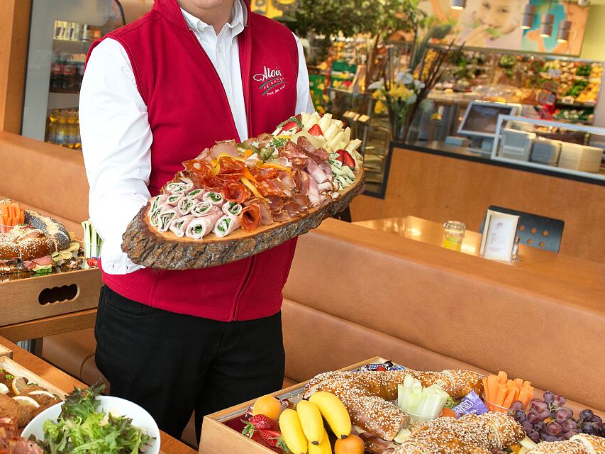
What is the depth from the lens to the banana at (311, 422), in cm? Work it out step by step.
Edges: (304, 400), (319, 443)
Physical size parallel to the image plane ≈ 8.8 cm
Size in pixels = √((319 - 304)² + (443 - 400)²) = 46 px
Focal length ≈ 800 px
Depth = focal length · physical size / size in pixels = 800 · 8.8 / 46 = 153.0 cm
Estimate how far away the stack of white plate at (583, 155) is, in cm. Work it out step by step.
Edges: (559, 154), (601, 161)
Physical size parallel to the image plane ≈ 31.6 cm
Size in pixels = √((601 - 559)² + (161 - 154)²) = 43 px
Depth = focal length · physical size / size in pixels = 800 · 31.6 / 43 = 587.9 cm
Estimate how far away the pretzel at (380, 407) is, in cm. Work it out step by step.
Edges: (304, 396), (481, 396)
Physical size parallel to the image plane ≈ 38.6 cm
Size in pixels = 481 - 304 = 177 px
Depth = focal length · physical size / size in pixels = 800 · 38.6 / 177 = 174.5 cm
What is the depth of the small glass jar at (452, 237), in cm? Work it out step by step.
Edges: (453, 220), (453, 250)
Physical size parallel to the image plane ≈ 13.5 cm
Size in pixels = 250 - 220 = 30 px
Depth = focal length · physical size / size in pixels = 800 · 13.5 / 30 = 360.0 cm
